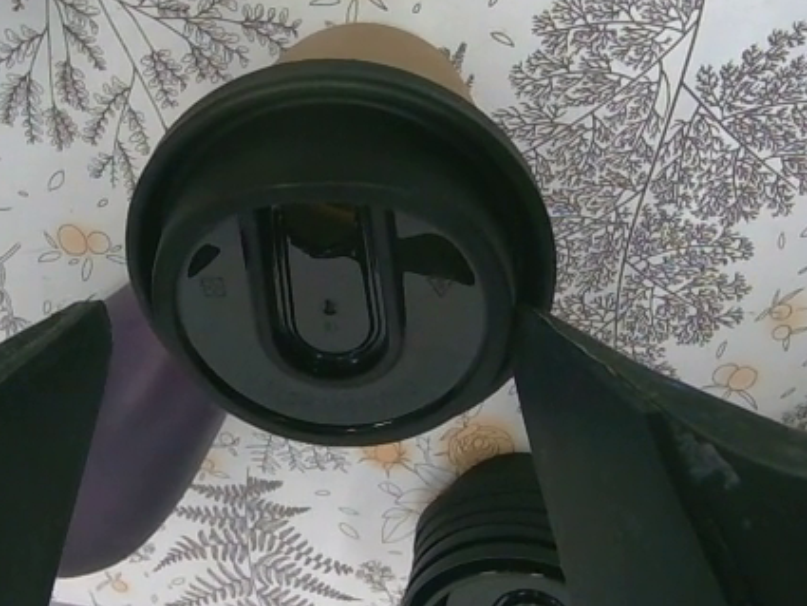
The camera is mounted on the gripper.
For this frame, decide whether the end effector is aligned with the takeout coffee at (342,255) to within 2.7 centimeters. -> Yes.
